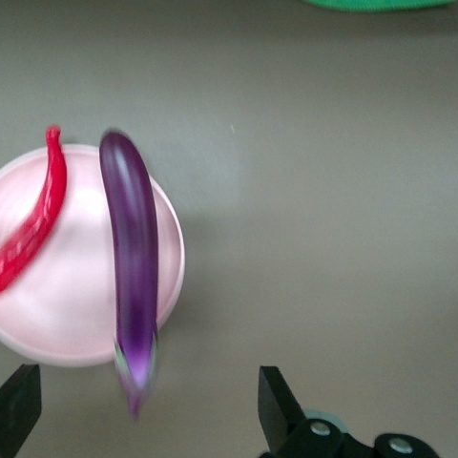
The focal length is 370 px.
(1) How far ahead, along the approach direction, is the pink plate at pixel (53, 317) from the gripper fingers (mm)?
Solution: ~185 millimeters
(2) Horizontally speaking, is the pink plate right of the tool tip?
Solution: no
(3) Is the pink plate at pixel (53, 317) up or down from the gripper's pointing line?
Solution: down
